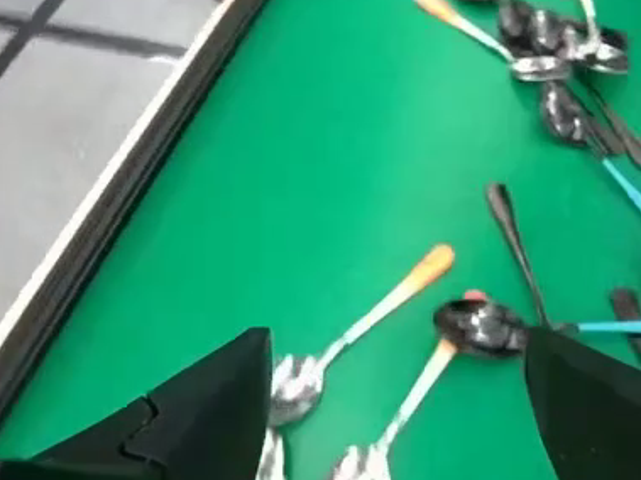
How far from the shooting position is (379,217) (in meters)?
0.391

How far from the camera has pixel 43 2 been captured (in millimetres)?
1937

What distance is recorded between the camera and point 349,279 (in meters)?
0.368

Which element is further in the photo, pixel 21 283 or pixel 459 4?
pixel 21 283

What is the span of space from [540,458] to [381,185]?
0.692ft

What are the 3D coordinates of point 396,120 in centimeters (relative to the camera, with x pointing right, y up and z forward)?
(6.1, 9.4, 43.5)

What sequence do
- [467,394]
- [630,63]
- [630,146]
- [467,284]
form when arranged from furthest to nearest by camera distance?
[630,63] → [630,146] → [467,284] → [467,394]

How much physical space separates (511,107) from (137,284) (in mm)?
313

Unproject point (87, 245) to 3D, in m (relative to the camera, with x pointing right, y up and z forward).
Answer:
(-0.163, -0.004, 0.391)

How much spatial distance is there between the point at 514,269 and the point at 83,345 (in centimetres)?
28.9

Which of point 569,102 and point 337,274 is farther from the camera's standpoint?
point 569,102

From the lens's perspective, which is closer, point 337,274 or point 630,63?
point 337,274

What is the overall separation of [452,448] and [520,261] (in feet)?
0.432

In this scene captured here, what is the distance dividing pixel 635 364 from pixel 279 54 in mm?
368

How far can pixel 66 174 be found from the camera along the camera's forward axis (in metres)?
1.539

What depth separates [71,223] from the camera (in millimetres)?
403

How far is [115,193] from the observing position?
1.349 ft

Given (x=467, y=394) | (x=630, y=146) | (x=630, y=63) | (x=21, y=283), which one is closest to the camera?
(x=467, y=394)

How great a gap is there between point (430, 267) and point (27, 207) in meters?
1.421

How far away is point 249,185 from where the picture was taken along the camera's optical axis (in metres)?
0.417

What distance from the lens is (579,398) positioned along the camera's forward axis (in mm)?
82

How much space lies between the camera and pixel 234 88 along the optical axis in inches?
18.53

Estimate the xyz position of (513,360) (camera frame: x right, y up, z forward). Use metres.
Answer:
(0.118, -0.074, 0.327)
